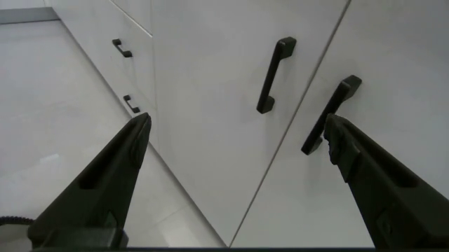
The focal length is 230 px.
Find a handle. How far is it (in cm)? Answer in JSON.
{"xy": [348, 86], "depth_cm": 19.4}
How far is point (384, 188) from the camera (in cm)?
7.6
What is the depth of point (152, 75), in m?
0.607
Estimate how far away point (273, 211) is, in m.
0.379
